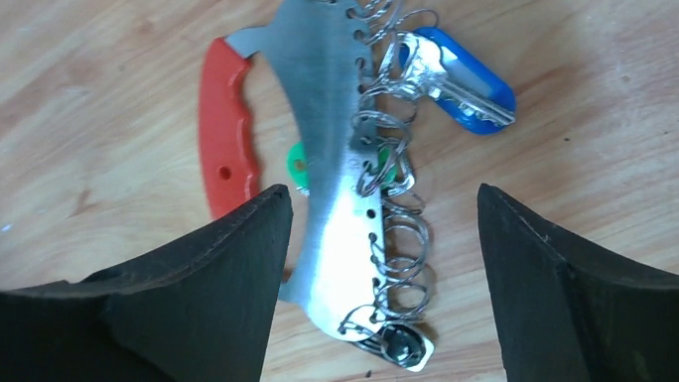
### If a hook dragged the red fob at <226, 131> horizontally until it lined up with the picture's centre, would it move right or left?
right

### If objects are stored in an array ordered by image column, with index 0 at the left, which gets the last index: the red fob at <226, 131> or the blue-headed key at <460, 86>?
the blue-headed key

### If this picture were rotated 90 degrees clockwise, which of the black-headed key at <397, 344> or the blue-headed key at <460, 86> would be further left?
the black-headed key

